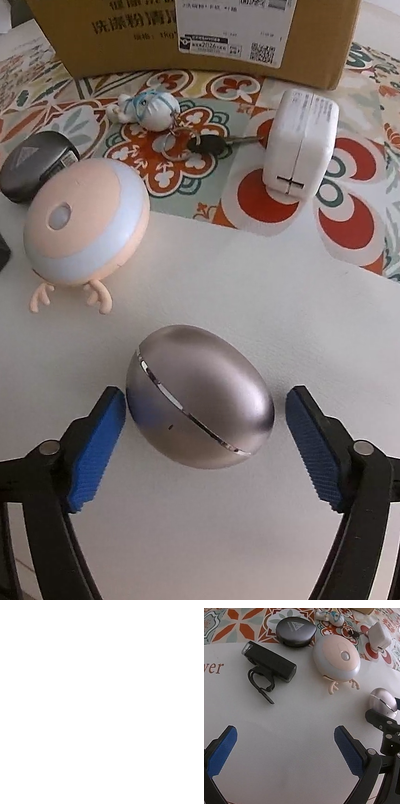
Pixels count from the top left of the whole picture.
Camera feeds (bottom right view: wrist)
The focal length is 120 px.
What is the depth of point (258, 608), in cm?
18.7
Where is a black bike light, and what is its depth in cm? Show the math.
Position in the image: (269, 664)
Edge pixels: (252, 684), (275, 652)
Size in the image = sqrt((275 - 252)**2 + (684 - 652)**2) = 39 px
True size ~ 4.8 cm
Depth = focal length * true size / size in the image = 120 * 4.8 / 39 = 14.8 cm
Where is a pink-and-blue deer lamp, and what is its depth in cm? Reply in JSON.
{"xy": [336, 662], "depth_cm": 13.1}
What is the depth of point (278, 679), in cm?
15.7
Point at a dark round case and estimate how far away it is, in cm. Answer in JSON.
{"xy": [295, 632], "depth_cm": 14.3}
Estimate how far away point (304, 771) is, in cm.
13.4
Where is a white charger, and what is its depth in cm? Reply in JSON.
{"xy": [380, 635], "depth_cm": 13.8}
